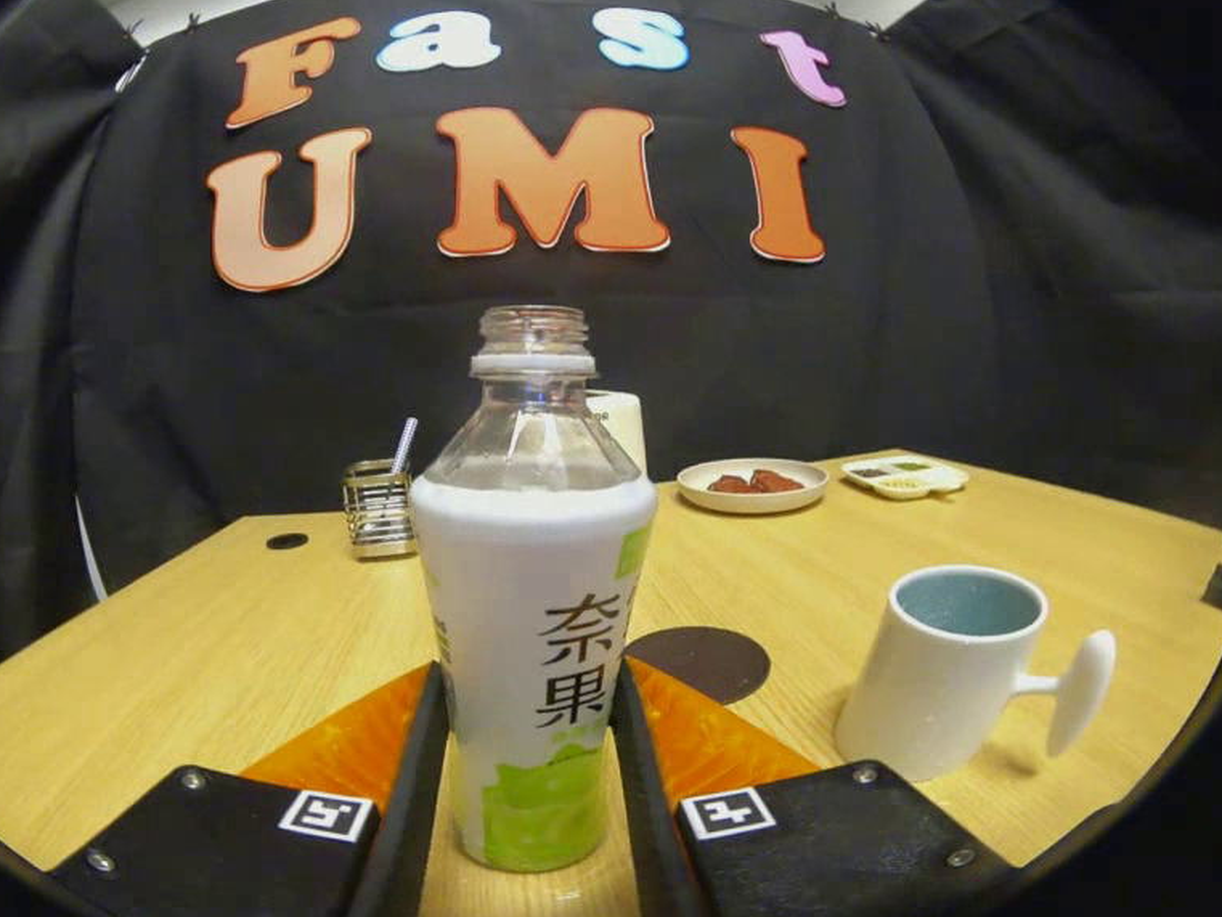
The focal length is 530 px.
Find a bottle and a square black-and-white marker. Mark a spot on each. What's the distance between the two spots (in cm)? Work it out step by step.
Bottle: at (537, 493), depth ≈ 9.7 cm
Square black-and-white marker: at (729, 811), depth ≈ 6.2 cm
Gap across the image ≈ 6.7 cm
Depth gap = 9.7 − 6.2 = 3.5 cm
Total distance = √(gap across the image² + depth gap²) = √(6.7² + 3.5²) = 7.6 cm
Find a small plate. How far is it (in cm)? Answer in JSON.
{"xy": [729, 501], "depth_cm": 54.4}
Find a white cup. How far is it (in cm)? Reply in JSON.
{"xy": [615, 405], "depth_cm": 43.8}
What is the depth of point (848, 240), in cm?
77.0
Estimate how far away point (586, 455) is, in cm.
10.5
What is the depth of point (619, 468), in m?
0.106
